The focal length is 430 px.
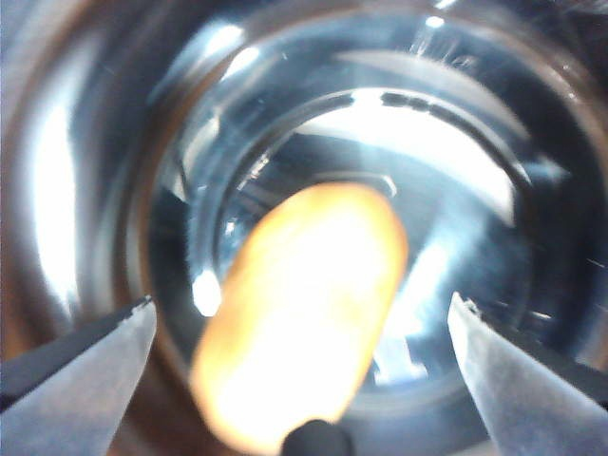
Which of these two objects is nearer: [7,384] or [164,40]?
[7,384]

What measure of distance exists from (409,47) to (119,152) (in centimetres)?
11.9

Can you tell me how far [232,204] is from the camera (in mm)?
194

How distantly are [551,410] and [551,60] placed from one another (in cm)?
14.0

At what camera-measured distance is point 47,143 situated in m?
0.13

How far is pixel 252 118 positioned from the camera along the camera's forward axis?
0.18 meters

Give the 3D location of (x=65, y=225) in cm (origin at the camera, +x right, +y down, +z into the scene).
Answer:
(-8.4, 0.0, 14.6)

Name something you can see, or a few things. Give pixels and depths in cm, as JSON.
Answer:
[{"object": "orange-brown potato", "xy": [304, 304], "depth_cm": 11.8}]

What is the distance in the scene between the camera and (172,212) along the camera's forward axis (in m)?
0.18

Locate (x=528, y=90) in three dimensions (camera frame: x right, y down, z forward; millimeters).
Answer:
(84, -53, 167)

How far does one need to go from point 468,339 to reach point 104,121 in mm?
134

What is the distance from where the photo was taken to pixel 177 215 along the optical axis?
0.18 m

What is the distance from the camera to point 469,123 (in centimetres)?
18.6

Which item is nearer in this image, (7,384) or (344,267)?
(7,384)

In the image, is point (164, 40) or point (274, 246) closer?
point (274, 246)

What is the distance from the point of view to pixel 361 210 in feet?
0.39

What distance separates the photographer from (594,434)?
0.06m

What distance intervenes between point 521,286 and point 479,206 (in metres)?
0.04
